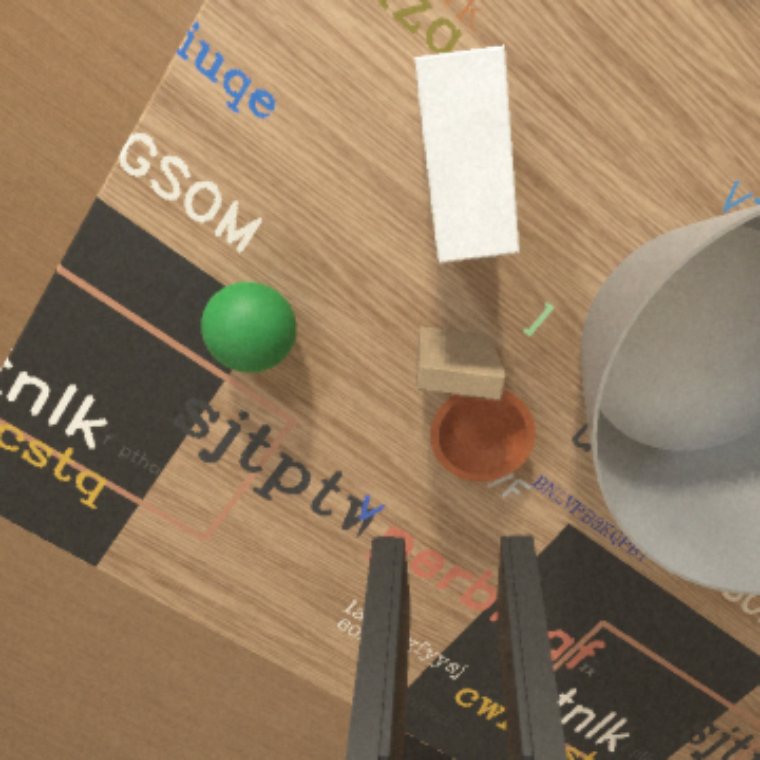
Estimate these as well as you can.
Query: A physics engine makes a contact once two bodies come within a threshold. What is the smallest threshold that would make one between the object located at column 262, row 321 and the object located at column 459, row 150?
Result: 7 centimeters
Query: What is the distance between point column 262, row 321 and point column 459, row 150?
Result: 12 centimeters
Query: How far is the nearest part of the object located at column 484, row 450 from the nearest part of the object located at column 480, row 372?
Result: 1 centimeter
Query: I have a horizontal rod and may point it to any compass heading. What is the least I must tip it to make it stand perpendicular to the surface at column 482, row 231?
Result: 90 deg
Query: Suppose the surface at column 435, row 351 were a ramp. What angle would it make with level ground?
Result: 90 deg
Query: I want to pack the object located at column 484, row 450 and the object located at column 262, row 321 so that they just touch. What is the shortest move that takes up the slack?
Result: 8 centimeters
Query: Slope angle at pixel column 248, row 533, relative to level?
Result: 0 deg
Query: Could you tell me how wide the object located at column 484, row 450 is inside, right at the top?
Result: 5 centimeters
